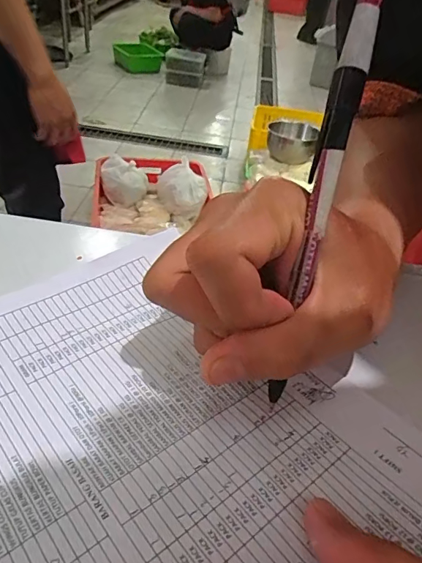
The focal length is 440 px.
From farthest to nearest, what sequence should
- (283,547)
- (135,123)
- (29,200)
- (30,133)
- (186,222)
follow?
(135,123), (186,222), (29,200), (30,133), (283,547)

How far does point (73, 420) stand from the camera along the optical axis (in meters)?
0.167

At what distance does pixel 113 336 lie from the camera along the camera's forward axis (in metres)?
0.205

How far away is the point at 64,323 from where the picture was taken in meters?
0.208

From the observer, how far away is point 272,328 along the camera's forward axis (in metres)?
0.157

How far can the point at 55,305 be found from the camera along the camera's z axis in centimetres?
21.5

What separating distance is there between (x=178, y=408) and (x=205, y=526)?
0.048 meters

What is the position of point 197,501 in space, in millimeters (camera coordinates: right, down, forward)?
(-5, 77, 148)

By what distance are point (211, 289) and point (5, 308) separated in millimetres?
116

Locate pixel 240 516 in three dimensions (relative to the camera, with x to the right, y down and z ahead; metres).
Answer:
(0.010, 0.080, 0.146)

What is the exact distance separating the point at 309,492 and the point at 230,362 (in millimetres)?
55

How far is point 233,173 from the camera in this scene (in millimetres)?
2361

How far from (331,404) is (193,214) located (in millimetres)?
1409

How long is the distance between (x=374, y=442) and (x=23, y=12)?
3.375 ft

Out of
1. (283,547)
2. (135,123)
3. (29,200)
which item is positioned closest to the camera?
(283,547)

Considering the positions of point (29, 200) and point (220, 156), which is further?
point (220, 156)

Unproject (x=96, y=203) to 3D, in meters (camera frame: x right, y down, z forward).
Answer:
(-0.411, -0.278, 1.574)

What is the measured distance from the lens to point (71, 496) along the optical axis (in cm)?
14.3

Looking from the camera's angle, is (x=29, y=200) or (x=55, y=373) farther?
(x=29, y=200)

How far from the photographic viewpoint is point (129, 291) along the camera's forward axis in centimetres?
23.2

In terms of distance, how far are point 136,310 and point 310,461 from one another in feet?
0.357

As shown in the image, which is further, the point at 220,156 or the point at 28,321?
the point at 220,156

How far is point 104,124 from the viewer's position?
8.803 feet
